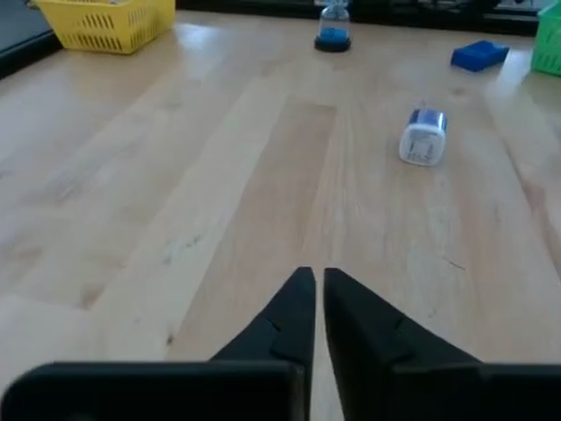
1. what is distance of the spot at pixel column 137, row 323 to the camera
The camera is 7.1 inches from the spot at pixel column 137, row 323.
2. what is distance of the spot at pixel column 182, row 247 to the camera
The camera is 8.6 inches from the spot at pixel column 182, row 247.
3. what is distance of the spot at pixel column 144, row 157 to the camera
The camera is 11.3 inches from the spot at pixel column 144, row 157.
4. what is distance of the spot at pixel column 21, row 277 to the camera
The camera is 7.9 inches from the spot at pixel column 21, row 277.
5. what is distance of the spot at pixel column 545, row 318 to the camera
The camera is 7.3 inches from the spot at pixel column 545, row 318.
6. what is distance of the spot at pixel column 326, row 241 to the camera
The camera is 8.8 inches from the spot at pixel column 326, row 241.
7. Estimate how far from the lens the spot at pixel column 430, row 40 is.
That's 19.9 inches.
